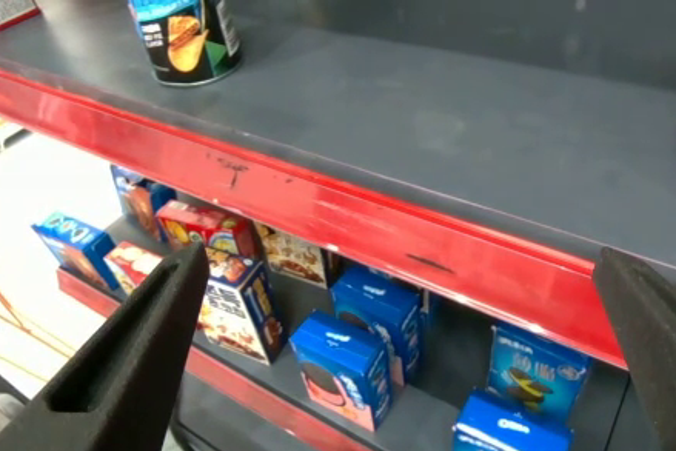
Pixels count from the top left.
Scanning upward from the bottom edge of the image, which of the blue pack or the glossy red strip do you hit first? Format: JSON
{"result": "the glossy red strip"}
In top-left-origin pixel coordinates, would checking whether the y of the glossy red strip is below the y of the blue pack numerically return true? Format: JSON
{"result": "no"}
